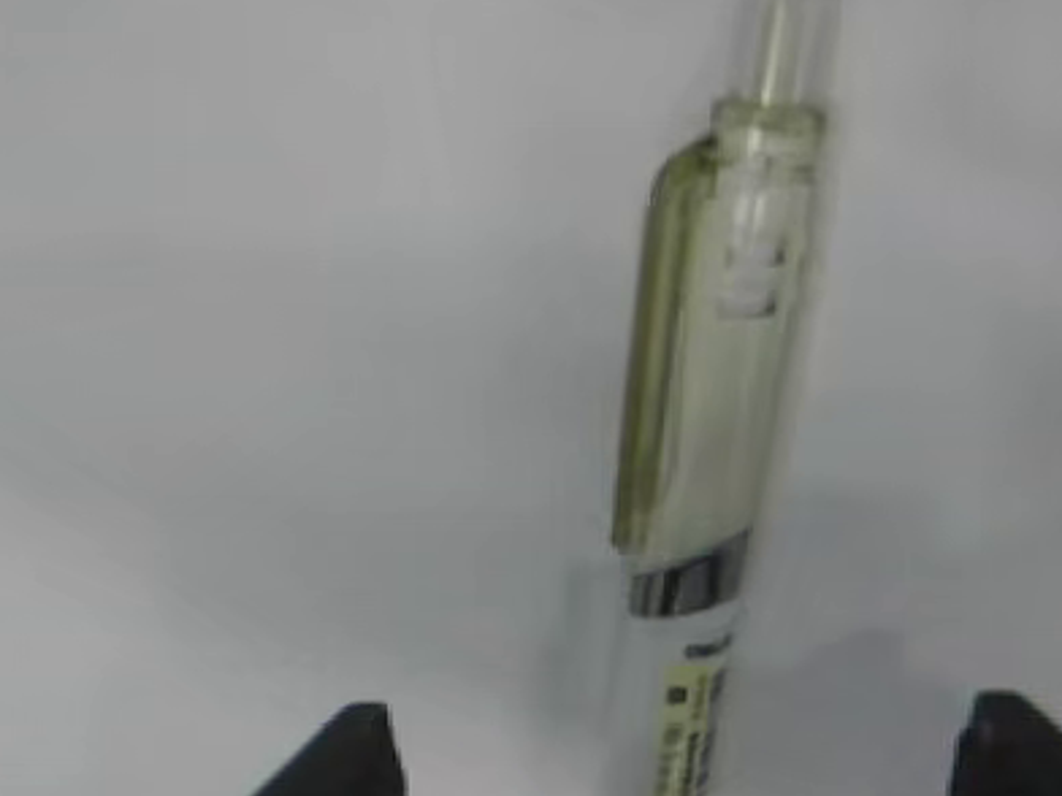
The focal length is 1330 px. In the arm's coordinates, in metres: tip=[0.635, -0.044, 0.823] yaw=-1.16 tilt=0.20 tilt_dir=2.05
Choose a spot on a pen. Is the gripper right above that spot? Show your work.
Pen: pixel (724, 253)
Going straight down, the gripper lands at: (700, 627)
Error right in the picture ~ 0.002 m
Error up in the picture ~ 0.039 m
Picture right, in the arm's axes = (cos(yaw), sin(yaw)) = (cos(-1.16), sin(-1.16)) = (0.399, -0.917)
Picture up, in the arm's axes = (-sin(yaw), cos(yaw)) = (0.917, 0.399)
Move = error right * picture right + error up * picture up = 0.002 * (0.399, -0.917) + 0.039 * (0.917, 0.399) = (0.037, 0.014) m
Target = tip + move = (0.635, -0.044) + (0.037, 0.014) = (0.672, -0.030) m
Length of the move = sqrt(0.037**2 + 0.014**2) = 0.040 m
Lined up (within 0.02 m)? 0.040 >= 0.02, so no
